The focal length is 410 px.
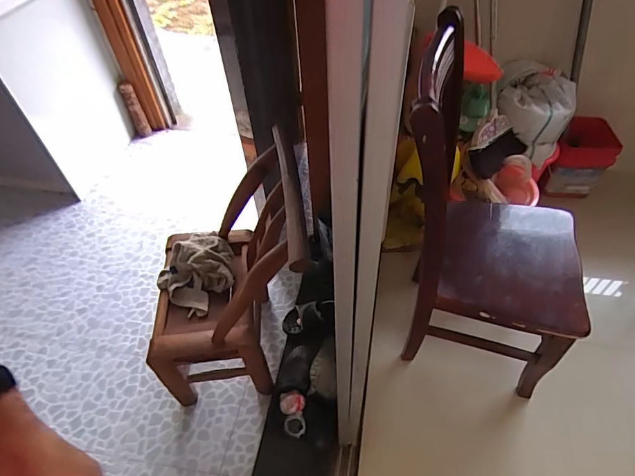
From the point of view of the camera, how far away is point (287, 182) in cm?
92.8

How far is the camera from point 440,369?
1458 mm

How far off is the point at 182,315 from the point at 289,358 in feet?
1.43

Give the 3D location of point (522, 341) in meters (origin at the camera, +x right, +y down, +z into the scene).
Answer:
(0.590, 0.298, 1.131)

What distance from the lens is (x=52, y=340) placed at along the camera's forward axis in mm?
1575

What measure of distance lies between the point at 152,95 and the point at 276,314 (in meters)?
1.64

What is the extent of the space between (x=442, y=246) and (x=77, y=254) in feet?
5.28

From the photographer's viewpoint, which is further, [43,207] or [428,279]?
[43,207]

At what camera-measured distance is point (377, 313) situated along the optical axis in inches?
67.15

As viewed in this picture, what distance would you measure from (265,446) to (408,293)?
2.589ft

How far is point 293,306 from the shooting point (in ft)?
5.26

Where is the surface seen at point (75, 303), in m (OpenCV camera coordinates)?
(-0.982, 0.267, 1.714)

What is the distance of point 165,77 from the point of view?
248.3 centimetres

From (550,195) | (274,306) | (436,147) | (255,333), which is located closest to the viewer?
(436,147)

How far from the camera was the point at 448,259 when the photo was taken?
1.17m

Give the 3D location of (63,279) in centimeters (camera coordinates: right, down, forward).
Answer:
(-107.4, 17.8, 179.1)

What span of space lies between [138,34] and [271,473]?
220.7 cm

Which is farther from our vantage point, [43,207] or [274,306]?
[43,207]

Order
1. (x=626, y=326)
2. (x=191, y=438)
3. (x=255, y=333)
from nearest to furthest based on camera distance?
(x=255, y=333)
(x=191, y=438)
(x=626, y=326)

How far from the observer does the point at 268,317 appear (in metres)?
1.58

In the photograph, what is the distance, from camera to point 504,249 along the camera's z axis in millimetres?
1169

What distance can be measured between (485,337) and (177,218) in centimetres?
150.1

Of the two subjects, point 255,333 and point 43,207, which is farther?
point 43,207
